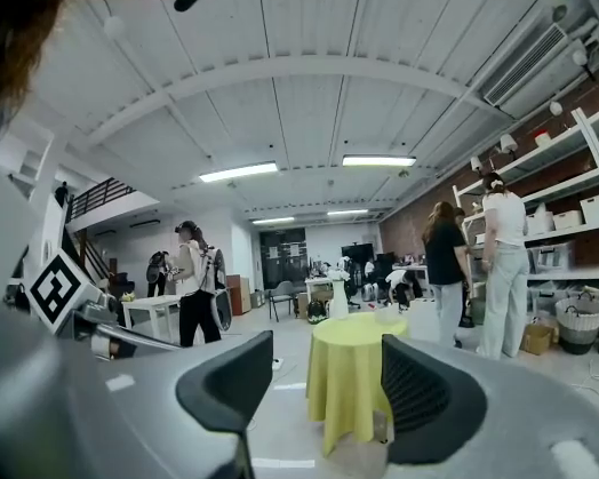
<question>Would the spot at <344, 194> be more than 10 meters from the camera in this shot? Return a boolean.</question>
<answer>False</answer>
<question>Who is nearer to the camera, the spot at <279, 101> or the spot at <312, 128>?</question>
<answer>The spot at <279, 101></answer>
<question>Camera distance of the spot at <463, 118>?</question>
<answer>Approximately 1.56 meters</answer>
